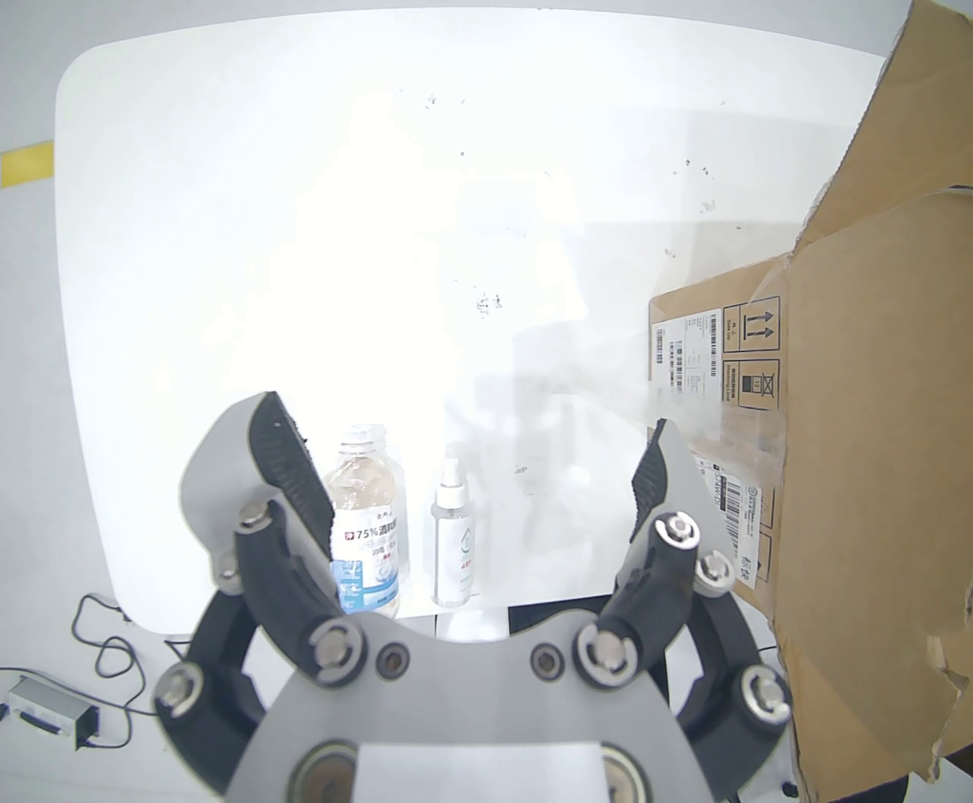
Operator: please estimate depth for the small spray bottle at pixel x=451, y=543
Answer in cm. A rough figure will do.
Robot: 33 cm
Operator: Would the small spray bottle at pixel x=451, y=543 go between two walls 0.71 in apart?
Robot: Nope
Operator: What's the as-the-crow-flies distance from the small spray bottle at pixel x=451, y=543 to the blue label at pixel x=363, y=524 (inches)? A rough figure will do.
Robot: 3 in
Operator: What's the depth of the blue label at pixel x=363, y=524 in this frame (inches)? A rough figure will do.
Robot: 12 in
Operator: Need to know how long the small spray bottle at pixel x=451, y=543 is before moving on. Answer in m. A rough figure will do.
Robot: 0.15 m
